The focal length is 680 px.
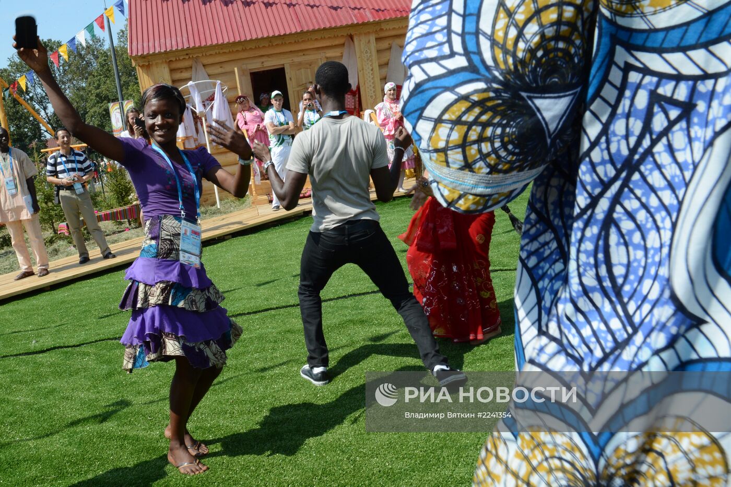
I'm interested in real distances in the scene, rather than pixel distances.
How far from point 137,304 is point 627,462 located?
7.97ft

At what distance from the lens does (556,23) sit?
3.32 feet

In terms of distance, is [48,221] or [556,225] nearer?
[556,225]

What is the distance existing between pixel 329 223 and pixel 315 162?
37 centimetres

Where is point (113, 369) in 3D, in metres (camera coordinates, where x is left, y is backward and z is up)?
(1.95, -5.24, -0.97)

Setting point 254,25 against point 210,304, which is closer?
point 210,304

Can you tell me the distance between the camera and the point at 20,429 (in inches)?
167

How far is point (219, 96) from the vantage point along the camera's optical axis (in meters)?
13.2

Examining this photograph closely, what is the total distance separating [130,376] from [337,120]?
2.51 m

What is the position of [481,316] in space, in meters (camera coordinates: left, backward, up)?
(-0.82, -4.80, -0.52)

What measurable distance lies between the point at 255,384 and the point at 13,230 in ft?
21.4

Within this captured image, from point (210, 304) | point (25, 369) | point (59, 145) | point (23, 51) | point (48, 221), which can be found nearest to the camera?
point (23, 51)

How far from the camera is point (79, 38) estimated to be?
14.8 m

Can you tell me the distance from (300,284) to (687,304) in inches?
134

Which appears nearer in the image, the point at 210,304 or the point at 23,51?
the point at 23,51

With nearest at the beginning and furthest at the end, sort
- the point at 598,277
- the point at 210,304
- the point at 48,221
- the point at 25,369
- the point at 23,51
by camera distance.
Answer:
the point at 598,277 → the point at 23,51 → the point at 210,304 → the point at 25,369 → the point at 48,221

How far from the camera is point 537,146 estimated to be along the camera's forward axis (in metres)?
1.07

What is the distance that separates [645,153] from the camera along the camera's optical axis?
1071 millimetres

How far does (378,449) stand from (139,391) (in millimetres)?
2062

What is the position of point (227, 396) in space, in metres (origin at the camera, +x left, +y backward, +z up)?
(0.88, -4.36, -0.99)

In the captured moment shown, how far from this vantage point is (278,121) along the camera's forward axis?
1227 cm

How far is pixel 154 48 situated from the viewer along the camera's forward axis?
1414cm

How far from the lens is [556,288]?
1.22m
